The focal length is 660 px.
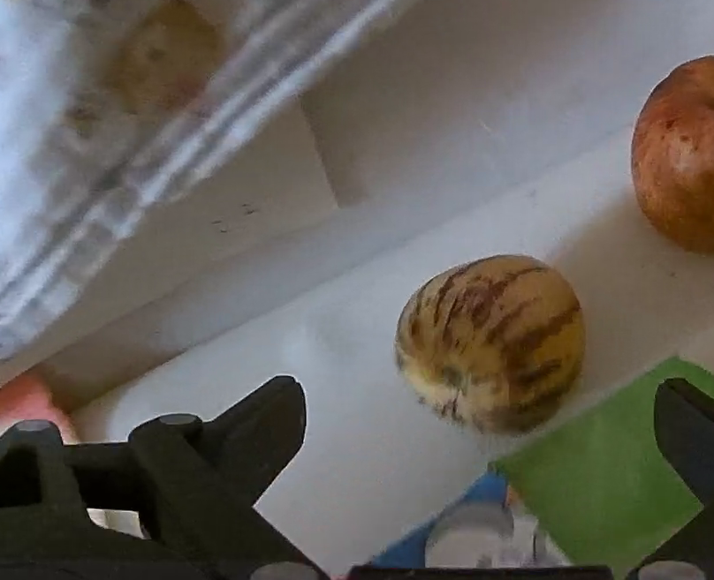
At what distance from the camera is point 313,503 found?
7.81 inches

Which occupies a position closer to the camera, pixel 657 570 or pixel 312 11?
pixel 657 570

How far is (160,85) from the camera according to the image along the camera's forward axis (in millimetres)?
155

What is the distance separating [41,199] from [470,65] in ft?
0.466

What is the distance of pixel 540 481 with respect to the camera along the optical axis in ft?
0.563

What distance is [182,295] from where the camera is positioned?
239 millimetres

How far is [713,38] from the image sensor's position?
227 mm

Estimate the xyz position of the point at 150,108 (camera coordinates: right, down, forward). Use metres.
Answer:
(-0.054, -0.044, 0.158)

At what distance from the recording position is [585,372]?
0.625 ft

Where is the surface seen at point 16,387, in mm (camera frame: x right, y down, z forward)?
(-136, 40, 236)

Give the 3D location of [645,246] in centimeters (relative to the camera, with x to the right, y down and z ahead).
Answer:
(9.8, -1.4, 21.1)

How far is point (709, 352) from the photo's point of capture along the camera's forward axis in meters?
0.180

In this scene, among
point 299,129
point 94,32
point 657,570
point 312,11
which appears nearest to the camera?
point 657,570

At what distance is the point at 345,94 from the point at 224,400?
113 mm

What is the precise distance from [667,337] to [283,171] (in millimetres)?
135

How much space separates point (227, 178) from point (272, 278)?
0.151ft

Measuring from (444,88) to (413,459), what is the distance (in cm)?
12.1

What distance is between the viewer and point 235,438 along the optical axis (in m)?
0.108

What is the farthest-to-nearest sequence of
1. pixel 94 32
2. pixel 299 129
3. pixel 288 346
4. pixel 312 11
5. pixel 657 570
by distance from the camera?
pixel 288 346 > pixel 299 129 > pixel 312 11 > pixel 94 32 > pixel 657 570

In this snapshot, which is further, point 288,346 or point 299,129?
point 288,346

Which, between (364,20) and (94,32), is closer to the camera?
(94,32)

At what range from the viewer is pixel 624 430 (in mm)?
174

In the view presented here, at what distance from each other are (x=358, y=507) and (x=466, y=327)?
2.69 inches
